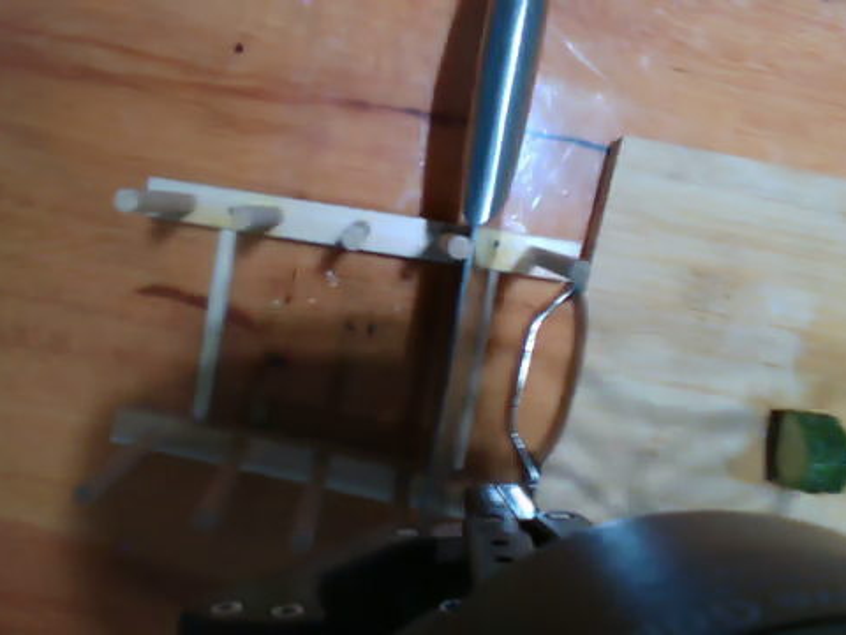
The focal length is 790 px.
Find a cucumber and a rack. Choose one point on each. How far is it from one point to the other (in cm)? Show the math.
Cucumber: pixel (811, 448), depth ≈ 36.2 cm
Rack: pixel (300, 223), depth ≈ 38.7 cm
Gap across the image ≈ 25.6 cm
Depth gap = 38.7 - 36.2 = 2.5 cm
Distance = sqrt(gap across the image^2 + depth gap^2) = sqrt(25.6^2 + 2.5^2) = 25.7 cm
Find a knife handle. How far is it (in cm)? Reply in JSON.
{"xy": [506, 106], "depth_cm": 29.6}
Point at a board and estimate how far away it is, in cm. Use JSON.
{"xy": [739, 302], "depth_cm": 38.6}
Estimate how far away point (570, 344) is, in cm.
40.5
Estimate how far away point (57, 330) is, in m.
0.414
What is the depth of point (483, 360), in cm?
40.7
